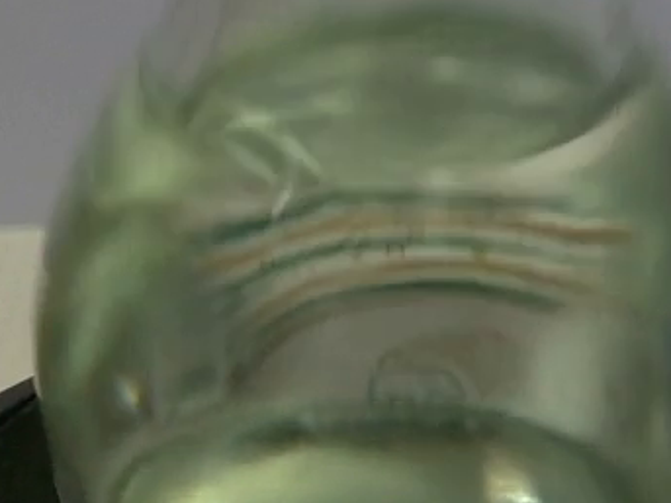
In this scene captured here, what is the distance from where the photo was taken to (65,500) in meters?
0.13

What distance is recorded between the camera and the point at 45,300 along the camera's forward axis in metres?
0.21

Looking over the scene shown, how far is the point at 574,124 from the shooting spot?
26.1cm

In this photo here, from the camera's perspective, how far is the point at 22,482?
11.0 cm

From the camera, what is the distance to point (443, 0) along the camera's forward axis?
26.3 cm

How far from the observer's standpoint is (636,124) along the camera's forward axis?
26.2cm

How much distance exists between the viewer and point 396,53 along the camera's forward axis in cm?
26.6

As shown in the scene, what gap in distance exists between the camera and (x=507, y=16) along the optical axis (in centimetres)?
26.4
